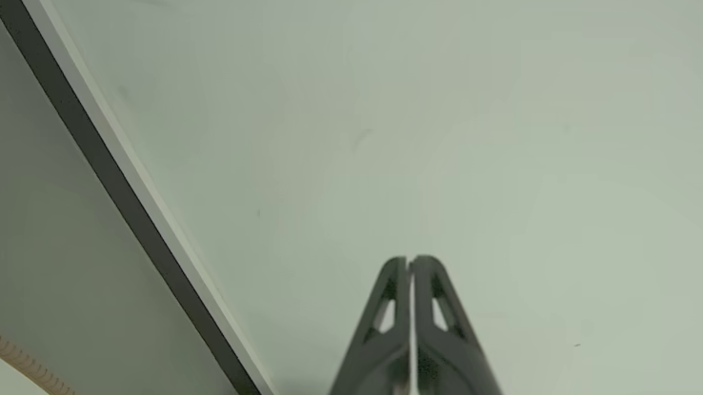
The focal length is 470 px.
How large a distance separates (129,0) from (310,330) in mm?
518

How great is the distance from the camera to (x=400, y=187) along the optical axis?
613mm

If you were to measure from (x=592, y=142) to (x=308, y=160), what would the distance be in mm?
356

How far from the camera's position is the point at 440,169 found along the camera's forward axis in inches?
23.30

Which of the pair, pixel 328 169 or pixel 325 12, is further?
pixel 328 169

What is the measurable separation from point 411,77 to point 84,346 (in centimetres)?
52.2

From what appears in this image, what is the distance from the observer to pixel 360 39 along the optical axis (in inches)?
21.22

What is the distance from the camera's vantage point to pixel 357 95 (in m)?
0.568

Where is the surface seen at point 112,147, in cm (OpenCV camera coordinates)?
(-31.2, -6.5, 64.8)

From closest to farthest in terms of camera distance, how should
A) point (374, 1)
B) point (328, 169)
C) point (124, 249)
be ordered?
point (374, 1), point (328, 169), point (124, 249)

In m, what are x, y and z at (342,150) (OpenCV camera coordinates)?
(-0.010, -0.059, 0.604)

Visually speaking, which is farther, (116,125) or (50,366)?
(116,125)

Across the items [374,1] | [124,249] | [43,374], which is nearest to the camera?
[43,374]

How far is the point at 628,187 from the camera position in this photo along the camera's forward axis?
1.826ft

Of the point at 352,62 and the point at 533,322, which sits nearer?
the point at 352,62

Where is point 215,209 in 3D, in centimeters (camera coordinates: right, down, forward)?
(-19.0, 1.9, 68.1)

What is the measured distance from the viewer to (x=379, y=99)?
56.5 centimetres

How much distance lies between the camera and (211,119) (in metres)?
0.617

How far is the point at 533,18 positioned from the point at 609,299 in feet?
1.348

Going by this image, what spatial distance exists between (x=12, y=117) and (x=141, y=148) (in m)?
0.141

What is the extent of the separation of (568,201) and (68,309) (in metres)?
0.642

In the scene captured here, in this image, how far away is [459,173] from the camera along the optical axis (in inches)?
23.21

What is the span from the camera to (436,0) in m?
0.506
